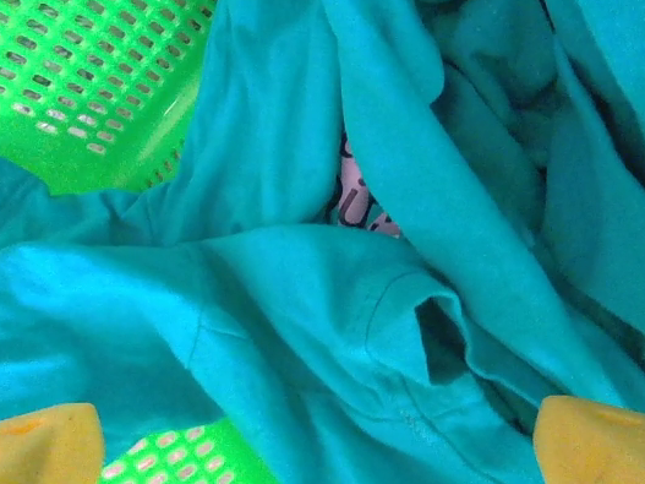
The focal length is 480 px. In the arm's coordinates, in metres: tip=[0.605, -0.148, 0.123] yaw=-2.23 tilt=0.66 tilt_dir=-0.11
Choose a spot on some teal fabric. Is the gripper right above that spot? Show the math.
Teal fabric: at (408, 406)
Spot straight below the gripper: (383, 378)
Error right in the image: about 0.005 m
Error up in the image: about -0.009 m
Image right, in the arm's axes = (cos(yaw), sin(yaw)) = (cos(-2.23), sin(-2.23)) = (-0.612, -0.790)
Image up, in the arm's axes = (-sin(yaw), cos(yaw)) = (0.790, -0.612)
Move = error right * image right + error up * image up = 0.005 * (-0.612, -0.790) + (-0.009) * (0.790, -0.612) = (-0.010, 0.002) m
Goal = tip + move = (0.605, -0.148) + (-0.010, 0.002) = (0.595, -0.146) m
Distance to move = sqrt((-0.010)^2 + 0.002^2) = 0.010 m
Lined up (within 0.02 m)? 0.010 < 0.02, so yes
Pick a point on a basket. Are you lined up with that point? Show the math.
Basket: at (63, 52)
Spot straight below the gripper: (383, 378)
Error right in the image: about -0.115 m
Error up in the image: about 0.118 m
Image right, in the arm's axes = (cos(yaw), sin(yaw)) = (cos(-2.23), sin(-2.23)) = (-0.612, -0.790)
Image up, in the arm's axes = (-sin(yaw), cos(yaw)) = (0.790, -0.612)
Move = error right * image right + error up * image up = -0.115 * (-0.612, -0.790) + 0.118 * (0.790, -0.612) = (0.164, 0.019) m
Goal = tip + move = (0.605, -0.148) + (0.164, 0.019) = (0.769, -0.129) m
Distance to move = sqrt(0.164^2 + 0.019^2) = 0.165 m
Lined up (within 0.02 m)? 0.165 >= 0.02, so no
